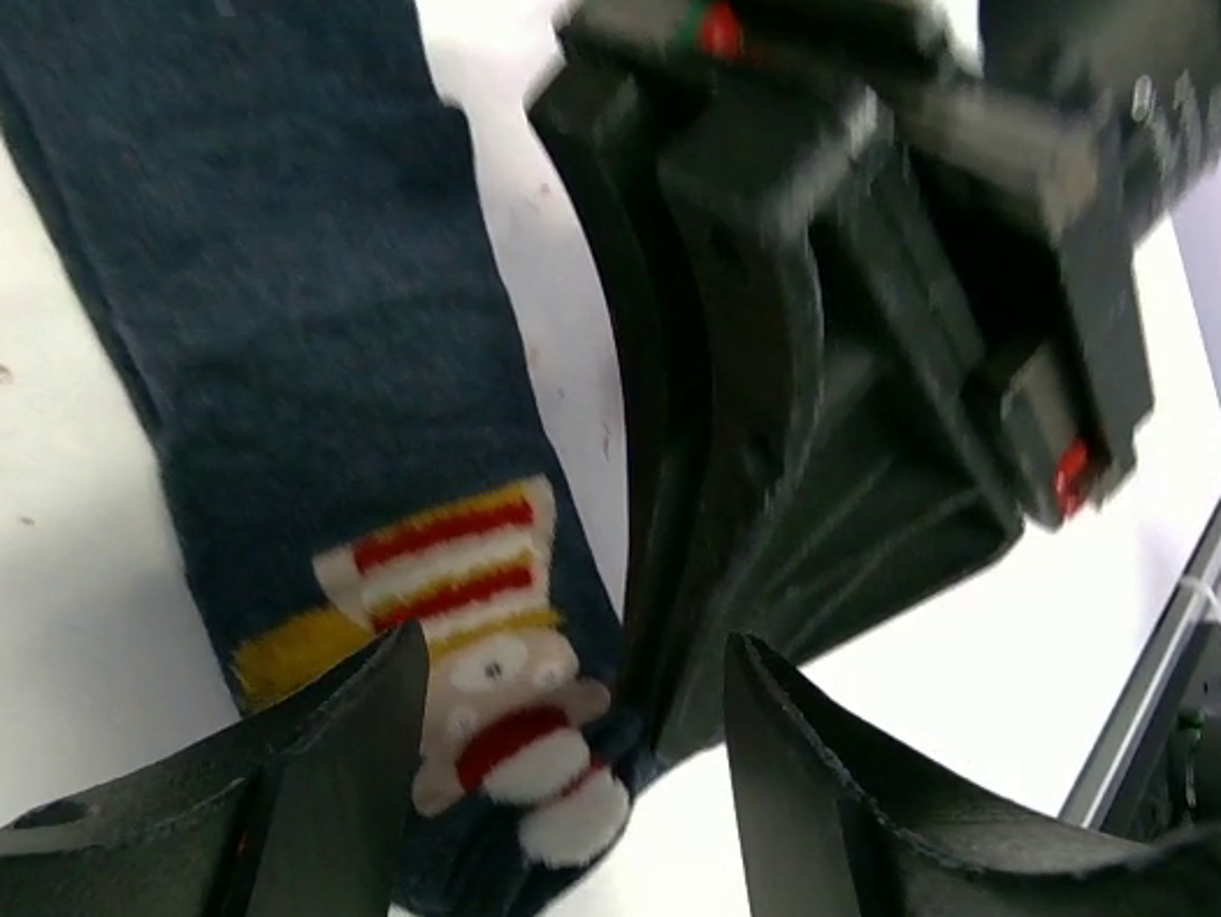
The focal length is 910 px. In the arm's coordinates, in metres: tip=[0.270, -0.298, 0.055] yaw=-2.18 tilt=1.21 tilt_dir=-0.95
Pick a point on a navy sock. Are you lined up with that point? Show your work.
Navy sock: at (242, 154)
Going straight down, the gripper lands at: (487, 657)
Offset right in the image ≈ -0.049 m
Offset up in the image ≈ 0.086 m
Image right, in the arm's axes = (cos(yaw), sin(yaw)) = (cos(-2.18), sin(-2.18)) = (-0.572, -0.820)
Image up, in the arm's axes = (-sin(yaw), cos(yaw)) = (0.820, -0.572)
Move = offset right × image right + offset up × image up = -0.049 × (-0.572, -0.820) + 0.086 × (0.820, -0.572) = (0.099, -0.009) m
Goal = tip + move = (0.270, -0.298) + (0.099, -0.009) = (0.369, -0.307) m
Length of the move = √(0.099² + (-0.009)²) = 0.099 m
Lined up (within 0.02 m)? 0.099 ≥ 0.02, so no
